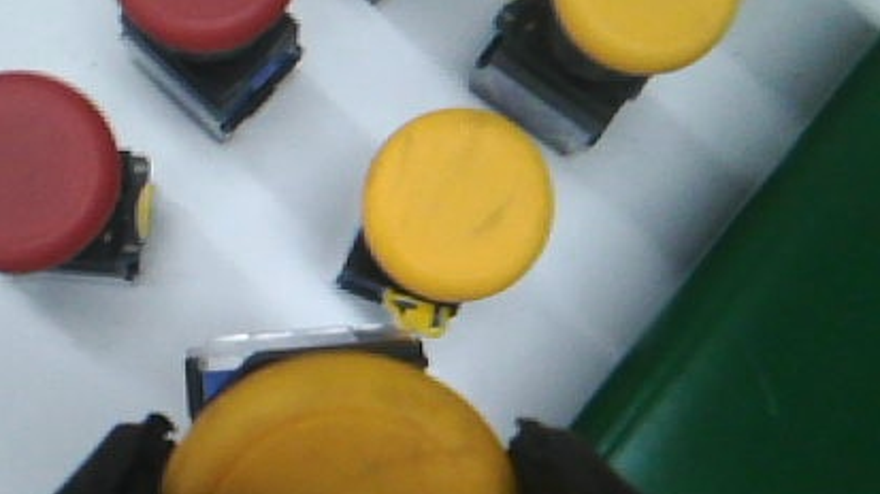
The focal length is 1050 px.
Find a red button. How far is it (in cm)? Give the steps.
Position in the image: (18, 165)
Edge pixels: (17, 73), (17, 271)
Size in pixels = 271 - 73 = 198 px
True size ~ 3.8 cm
Distance = focal length * true size / size in pixels = 1050 * 3.8 / 198 = 20.2 cm
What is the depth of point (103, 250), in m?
0.235
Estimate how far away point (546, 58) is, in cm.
24.8
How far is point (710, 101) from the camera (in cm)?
29.1
